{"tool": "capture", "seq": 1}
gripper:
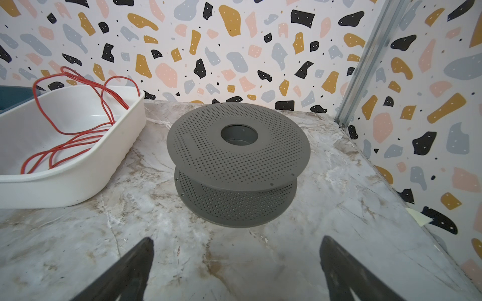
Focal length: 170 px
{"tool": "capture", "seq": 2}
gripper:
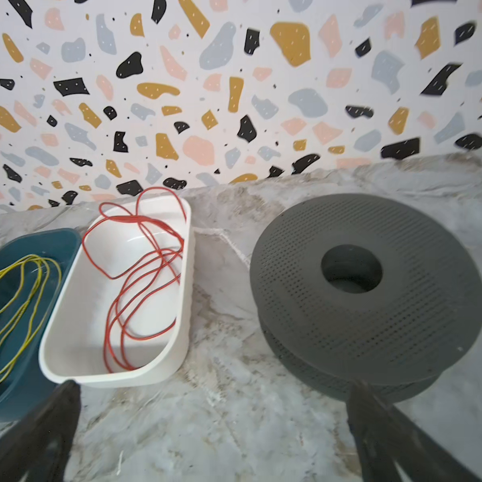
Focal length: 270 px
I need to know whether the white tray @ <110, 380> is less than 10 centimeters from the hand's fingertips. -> No
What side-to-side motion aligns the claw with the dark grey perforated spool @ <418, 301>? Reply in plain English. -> Estimate: 17.6 centimeters right.
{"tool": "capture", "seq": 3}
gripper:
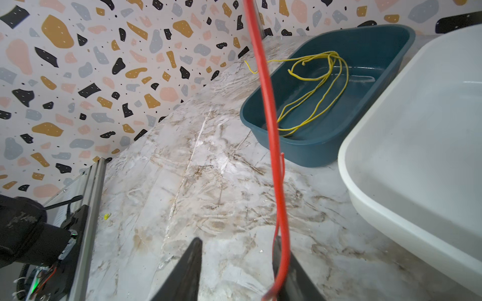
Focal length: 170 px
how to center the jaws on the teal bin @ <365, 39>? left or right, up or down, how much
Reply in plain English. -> Translate 21.5 centimeters right and 11.2 centimeters up.
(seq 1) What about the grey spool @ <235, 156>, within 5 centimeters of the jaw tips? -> No
